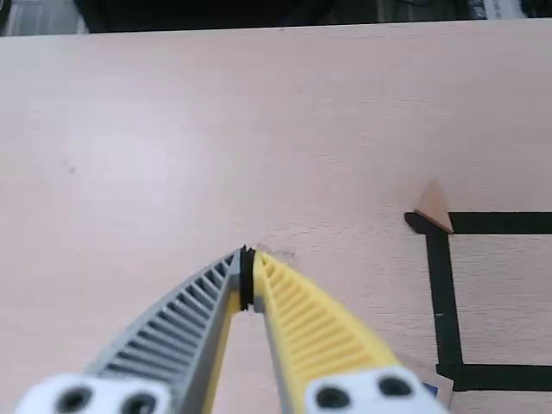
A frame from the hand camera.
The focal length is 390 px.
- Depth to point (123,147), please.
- 0.371 m, roughly.
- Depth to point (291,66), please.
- 0.383 m, roughly.
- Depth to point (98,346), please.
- 0.326 m, roughly.
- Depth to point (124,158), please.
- 0.368 m, roughly.
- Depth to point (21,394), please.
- 0.320 m, roughly.
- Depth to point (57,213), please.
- 0.357 m, roughly.
